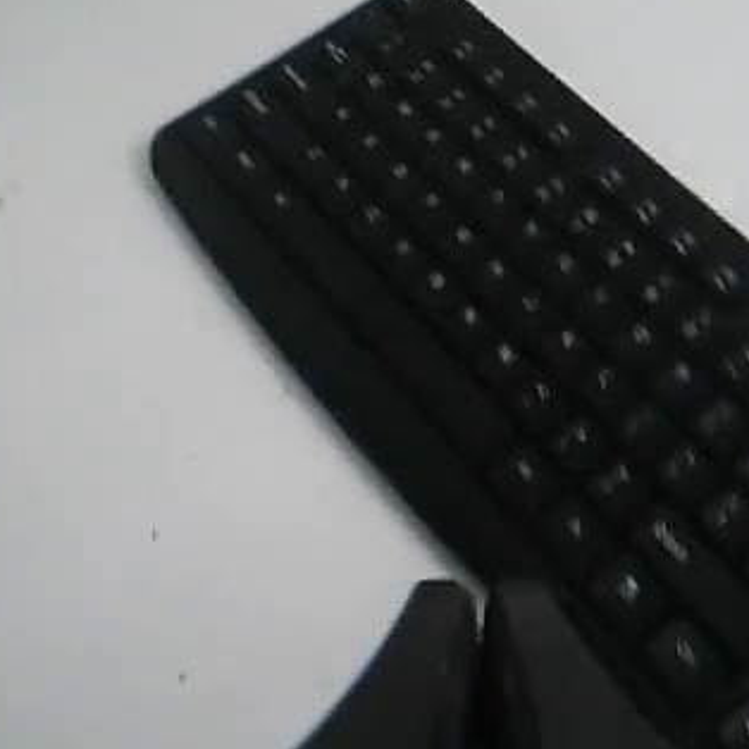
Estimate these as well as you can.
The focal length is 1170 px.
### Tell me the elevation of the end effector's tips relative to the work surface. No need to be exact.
0.22 meters

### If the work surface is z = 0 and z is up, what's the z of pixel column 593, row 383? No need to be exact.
0.02 meters

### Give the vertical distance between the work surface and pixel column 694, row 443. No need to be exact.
0.02 meters

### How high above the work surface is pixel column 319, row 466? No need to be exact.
0.00 meters

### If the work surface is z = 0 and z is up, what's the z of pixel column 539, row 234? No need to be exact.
0.02 meters

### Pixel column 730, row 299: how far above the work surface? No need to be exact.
0.02 meters

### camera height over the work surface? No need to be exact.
0.34 meters

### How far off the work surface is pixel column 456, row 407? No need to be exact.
0.02 meters

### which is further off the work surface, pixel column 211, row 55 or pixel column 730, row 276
pixel column 730, row 276

